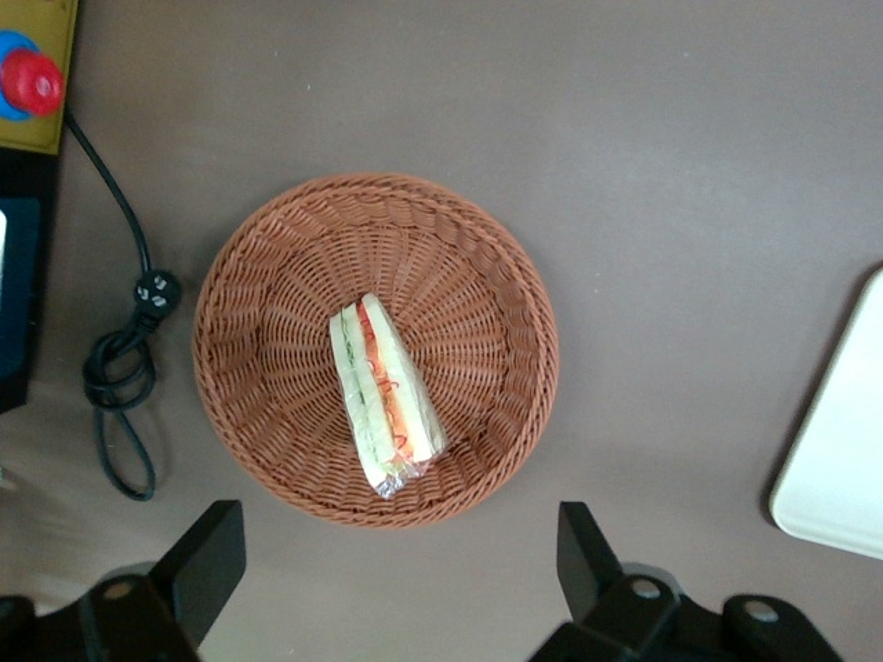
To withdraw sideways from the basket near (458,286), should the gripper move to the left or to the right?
left
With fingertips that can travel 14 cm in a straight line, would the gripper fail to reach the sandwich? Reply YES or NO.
YES
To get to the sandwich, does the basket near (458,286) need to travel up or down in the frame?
down
